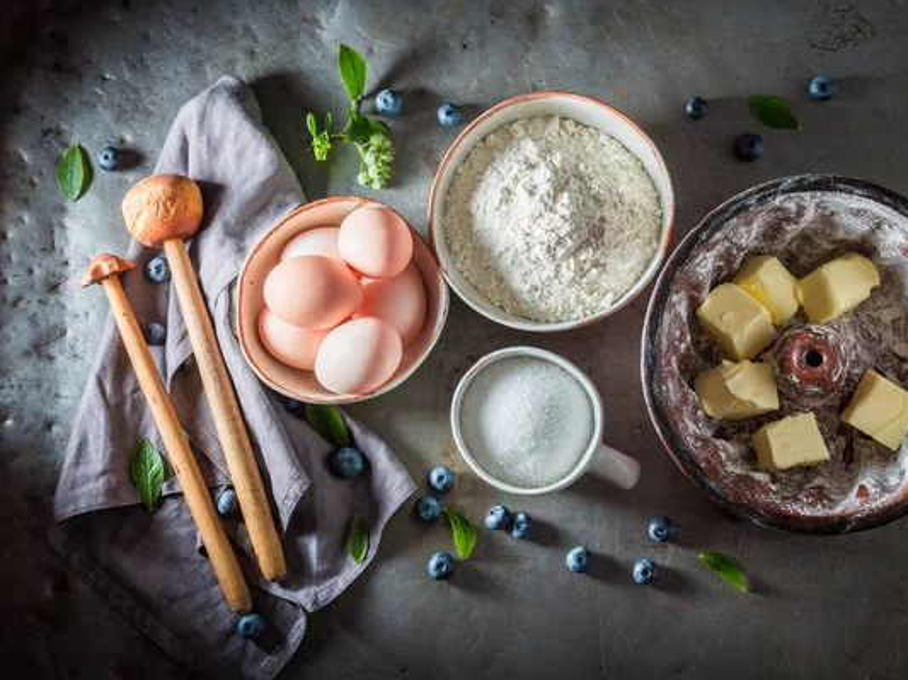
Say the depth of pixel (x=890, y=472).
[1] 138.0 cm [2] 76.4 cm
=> 2
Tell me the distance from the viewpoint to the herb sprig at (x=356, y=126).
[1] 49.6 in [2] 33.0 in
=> 2
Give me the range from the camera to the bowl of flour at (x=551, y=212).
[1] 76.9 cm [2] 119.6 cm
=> 1
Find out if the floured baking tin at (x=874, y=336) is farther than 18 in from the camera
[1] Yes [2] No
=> 1
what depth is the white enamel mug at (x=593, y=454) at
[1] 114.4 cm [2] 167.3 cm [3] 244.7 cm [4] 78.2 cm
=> 4
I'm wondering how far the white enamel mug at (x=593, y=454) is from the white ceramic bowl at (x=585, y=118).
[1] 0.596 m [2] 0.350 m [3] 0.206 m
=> 3
